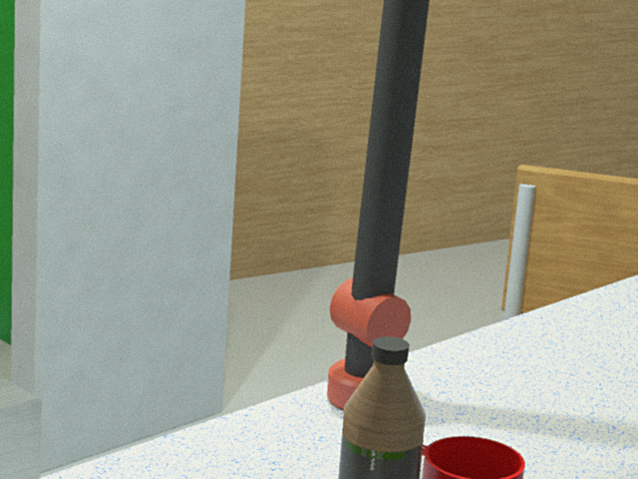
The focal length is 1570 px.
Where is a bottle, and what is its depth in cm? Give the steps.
Location: (383, 419)
Endpoints: (345, 406), (425, 412)
Size in pixels = sqrt((425 - 345)**2 + (412 - 406)**2) = 80 px
Physical size ~ 6.6 cm
Depth = focal length * physical size / size in pixels = 1570 * 6.6 / 80 = 129.5 cm
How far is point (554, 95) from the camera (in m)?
4.995
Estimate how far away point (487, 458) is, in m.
1.418
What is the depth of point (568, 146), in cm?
509.7
